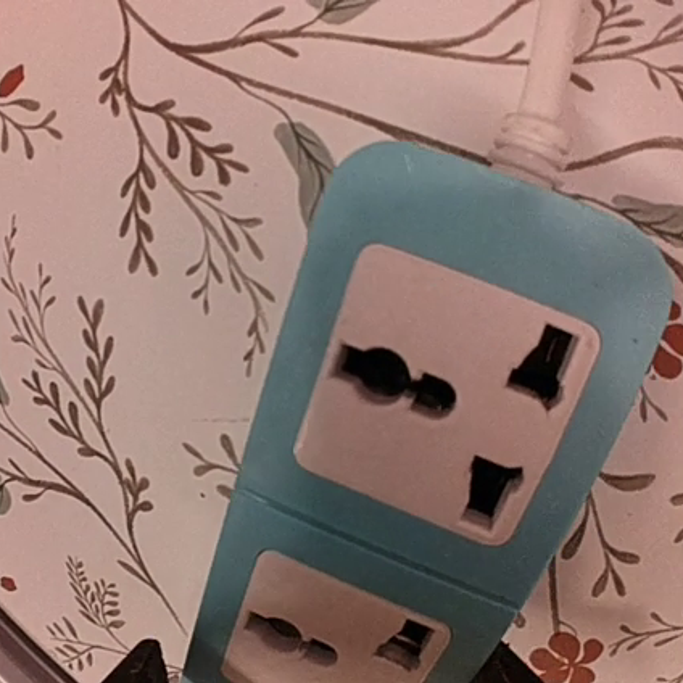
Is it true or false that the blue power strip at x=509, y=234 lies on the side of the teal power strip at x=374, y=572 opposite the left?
true

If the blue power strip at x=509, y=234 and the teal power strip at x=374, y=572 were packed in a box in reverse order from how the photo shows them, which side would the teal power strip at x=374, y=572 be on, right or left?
right

